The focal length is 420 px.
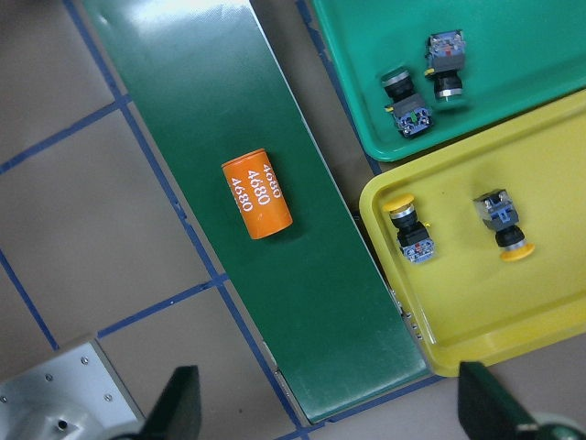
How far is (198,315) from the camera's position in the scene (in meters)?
0.550

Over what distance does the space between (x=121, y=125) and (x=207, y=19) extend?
0.592 ft

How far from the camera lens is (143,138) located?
0.499 meters

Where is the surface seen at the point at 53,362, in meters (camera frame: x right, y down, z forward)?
(-0.330, 0.196, 0.568)

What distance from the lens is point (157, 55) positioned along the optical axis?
40.4 cm

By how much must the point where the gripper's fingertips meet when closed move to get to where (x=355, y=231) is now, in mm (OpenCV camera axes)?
(50, -45, 288)

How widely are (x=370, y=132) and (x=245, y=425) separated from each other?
42.3cm

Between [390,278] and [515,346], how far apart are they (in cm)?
17.5

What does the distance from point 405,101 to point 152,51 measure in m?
0.256

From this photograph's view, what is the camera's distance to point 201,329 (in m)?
0.554

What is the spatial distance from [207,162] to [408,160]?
224 mm

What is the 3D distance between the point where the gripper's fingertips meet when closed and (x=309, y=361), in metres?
0.330

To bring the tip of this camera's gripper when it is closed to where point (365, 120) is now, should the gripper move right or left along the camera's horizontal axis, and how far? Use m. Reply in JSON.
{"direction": "right", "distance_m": 0.061}

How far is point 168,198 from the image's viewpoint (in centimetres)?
51.7

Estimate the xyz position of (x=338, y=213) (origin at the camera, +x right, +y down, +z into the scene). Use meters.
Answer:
(0.042, -0.004, 0.444)

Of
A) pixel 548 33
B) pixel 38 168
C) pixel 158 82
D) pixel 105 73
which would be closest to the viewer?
pixel 158 82

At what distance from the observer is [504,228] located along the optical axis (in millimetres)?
461

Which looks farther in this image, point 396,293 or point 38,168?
point 38,168

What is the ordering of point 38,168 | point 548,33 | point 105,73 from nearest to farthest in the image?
1. point 548,33
2. point 105,73
3. point 38,168

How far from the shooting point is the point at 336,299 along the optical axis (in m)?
0.460

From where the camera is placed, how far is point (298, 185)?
1.431ft

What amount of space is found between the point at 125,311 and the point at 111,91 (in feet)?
0.910

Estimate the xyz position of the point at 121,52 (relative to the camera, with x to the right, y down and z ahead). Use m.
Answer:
(-0.170, -0.158, 0.407)

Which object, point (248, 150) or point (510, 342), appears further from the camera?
point (510, 342)

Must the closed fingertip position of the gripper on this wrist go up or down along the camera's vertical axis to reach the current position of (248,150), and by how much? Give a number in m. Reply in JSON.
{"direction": "up", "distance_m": 0.127}

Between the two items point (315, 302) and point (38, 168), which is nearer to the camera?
point (315, 302)

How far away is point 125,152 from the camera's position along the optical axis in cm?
51.0
